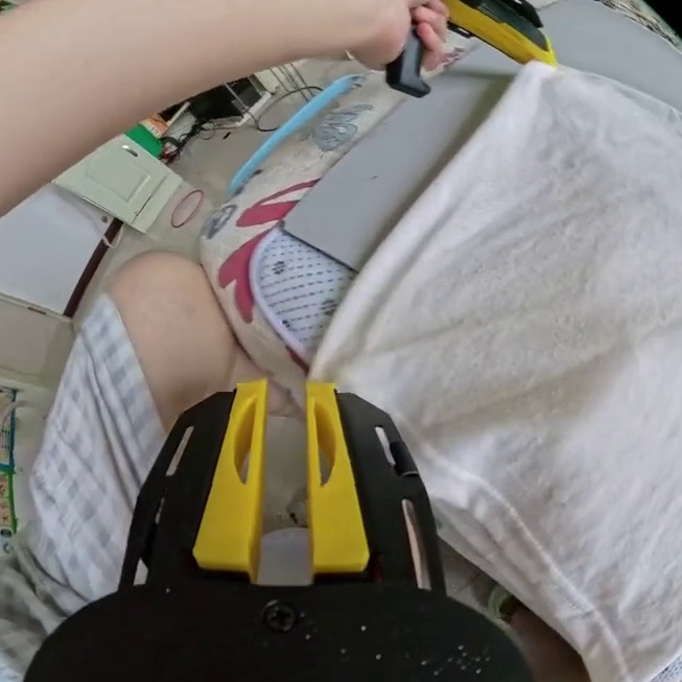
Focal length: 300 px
When the spot at pixel (275, 265) and the spot at pixel (467, 260) are compared by distance to the camera, the closer is the spot at pixel (467, 260).
The distance from the camera to the spot at pixel (226, 508) is 6.1 centimeters.
Along the camera's viewing axis, the spot at pixel (338, 241) is 24.6 centimeters out.
From the viewpoint, the spot at pixel (418, 185) is farther than the spot at pixel (177, 533) by approximately 18.0 centimeters.
In this image, the depth of the spot at pixel (103, 256) is roughly 182.5 centimeters.
